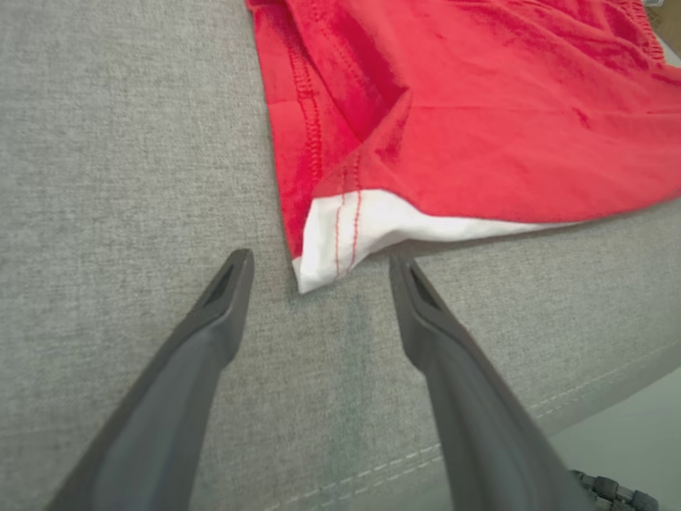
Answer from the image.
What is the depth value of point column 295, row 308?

10.9 centimeters

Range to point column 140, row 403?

5.9 centimeters

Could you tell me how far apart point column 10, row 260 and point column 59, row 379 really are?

3.3 centimeters

